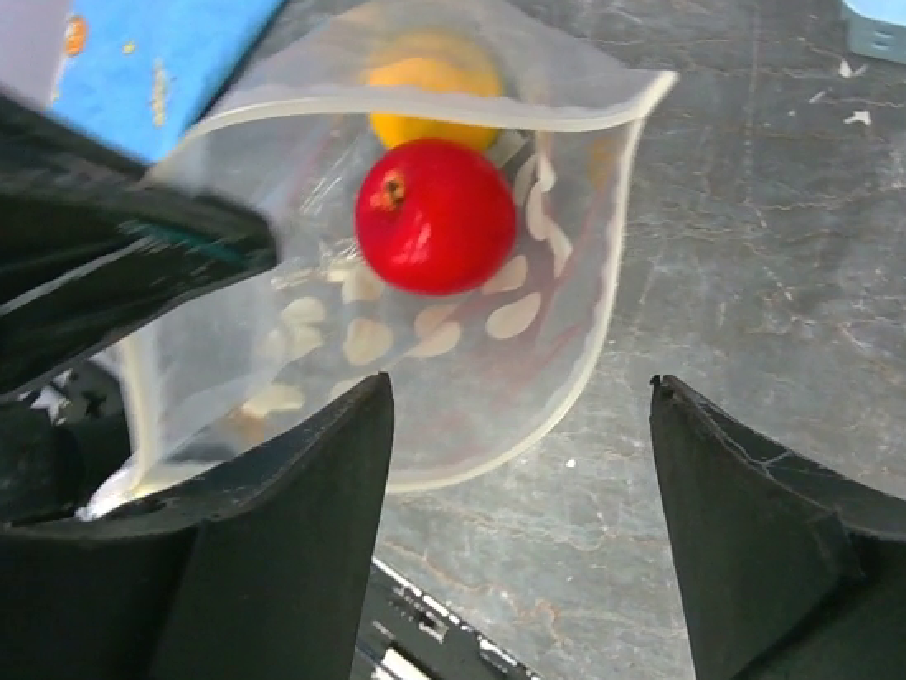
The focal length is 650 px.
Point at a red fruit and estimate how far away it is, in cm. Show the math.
Pixel: (434, 205)
Edges: (355, 217), (515, 217)
Size in pixels = 515 - 355 = 160 px
Physical size ≈ 7.9 cm
Depth = focal length * physical size / size in pixels = 650 * 7.9 / 160 = 32.1 cm
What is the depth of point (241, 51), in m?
0.45
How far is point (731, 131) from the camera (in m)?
0.33
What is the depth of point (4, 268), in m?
0.14
